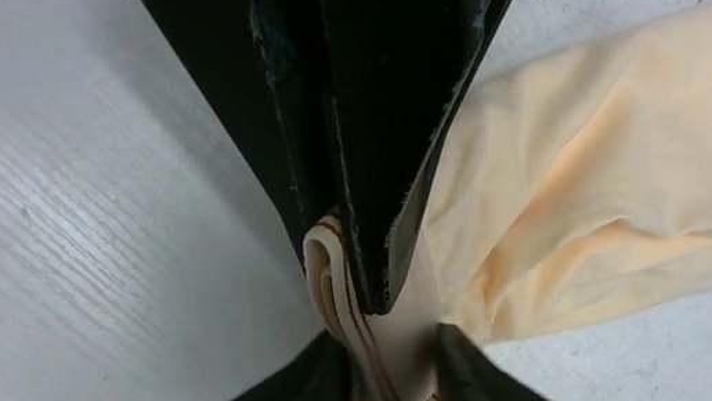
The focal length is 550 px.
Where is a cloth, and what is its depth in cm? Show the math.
Location: (650, 165)
Edges: (592, 41), (659, 301)
Size in pixels = sqrt((659 - 592)**2 + (301 - 41)**2) = 268 px
Real size ~ 10.2 cm
Depth = focal length * real size / size in pixels = 550 * 10.2 / 268 = 20.9 cm
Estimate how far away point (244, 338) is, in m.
0.169
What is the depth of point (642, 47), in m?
0.194
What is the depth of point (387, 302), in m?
0.122
